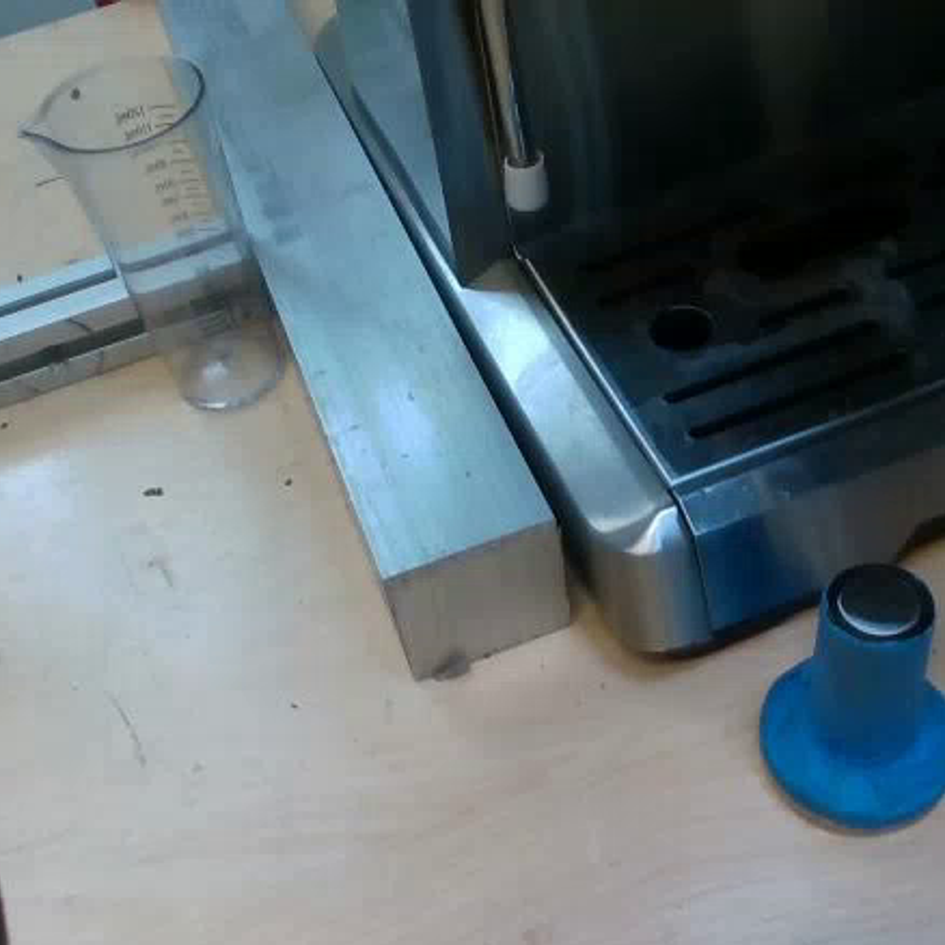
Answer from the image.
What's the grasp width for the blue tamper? 4.6 centimeters
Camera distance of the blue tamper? 32.2 centimeters
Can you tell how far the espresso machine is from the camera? 39.8 centimeters
